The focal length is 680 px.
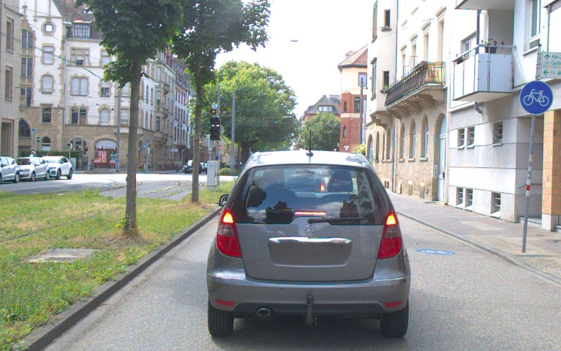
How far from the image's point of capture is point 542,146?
739 inches

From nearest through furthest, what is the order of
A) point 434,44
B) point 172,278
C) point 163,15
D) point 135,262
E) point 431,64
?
point 172,278 < point 135,262 < point 163,15 < point 431,64 < point 434,44

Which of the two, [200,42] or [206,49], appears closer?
[200,42]

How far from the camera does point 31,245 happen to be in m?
11.5

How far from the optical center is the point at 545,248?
12.6 m

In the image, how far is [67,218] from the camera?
16.8 m

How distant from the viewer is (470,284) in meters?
8.94

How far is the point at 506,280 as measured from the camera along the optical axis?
938 centimetres

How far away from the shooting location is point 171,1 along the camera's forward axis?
450 inches

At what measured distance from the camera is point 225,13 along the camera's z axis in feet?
64.8

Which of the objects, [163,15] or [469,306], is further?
[163,15]

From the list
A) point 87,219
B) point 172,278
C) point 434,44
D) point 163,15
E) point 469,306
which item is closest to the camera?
point 469,306

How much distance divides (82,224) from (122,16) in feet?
17.9

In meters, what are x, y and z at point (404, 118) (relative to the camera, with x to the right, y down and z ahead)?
(6.76, -2.94, 36.95)

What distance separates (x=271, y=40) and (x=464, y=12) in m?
8.31

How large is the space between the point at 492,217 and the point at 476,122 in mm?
3906

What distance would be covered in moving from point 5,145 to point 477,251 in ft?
145

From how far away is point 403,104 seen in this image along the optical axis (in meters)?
33.1

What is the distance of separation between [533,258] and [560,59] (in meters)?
3.44

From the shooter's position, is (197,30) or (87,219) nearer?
(87,219)

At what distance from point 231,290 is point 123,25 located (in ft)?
22.6

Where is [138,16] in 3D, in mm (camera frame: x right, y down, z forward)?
(-2318, -2478, 11218)

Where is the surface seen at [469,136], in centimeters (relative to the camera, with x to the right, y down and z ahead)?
(672, -131, 2390)
